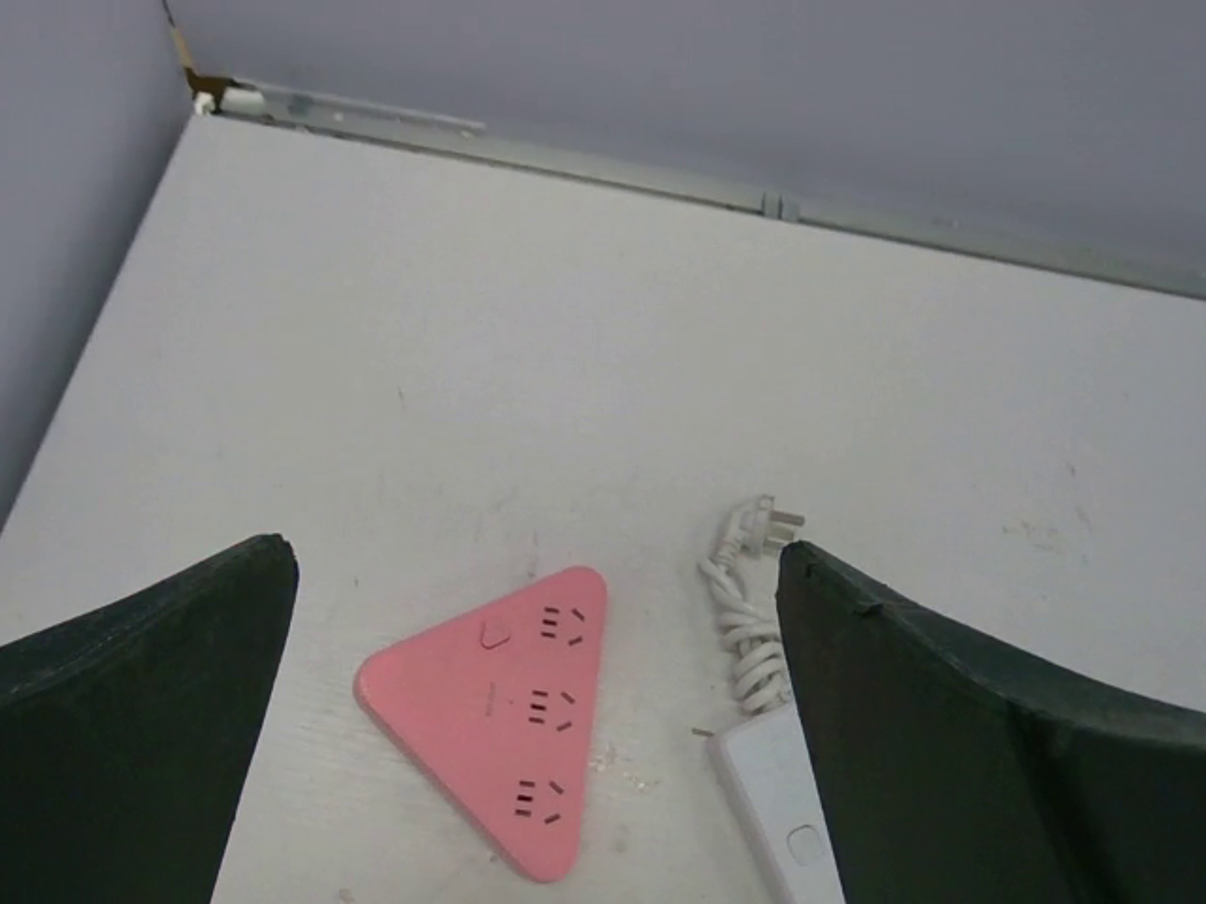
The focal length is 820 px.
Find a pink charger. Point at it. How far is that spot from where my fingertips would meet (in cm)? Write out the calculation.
Where the fingertips would meet: pixel (532, 555), depth: about 14.9 cm
Pink charger: pixel (479, 692), depth: about 39.3 cm
Forward = object depth - fingertip depth = 39.3 - 14.9 = 24.4 cm
Right of the fingertips: about -3.4 cm
Down from the fingertips: about 9.4 cm
Total distance = sqrt(forward^2 + right^2 + down^2) = sqrt(24.4^2 + (-3.4)^2 + 9.4^2) = 26.4 cm
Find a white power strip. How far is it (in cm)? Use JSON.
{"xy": [756, 752], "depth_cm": 42.5}
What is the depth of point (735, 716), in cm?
43.7
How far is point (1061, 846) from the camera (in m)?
0.064
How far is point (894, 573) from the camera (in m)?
0.477
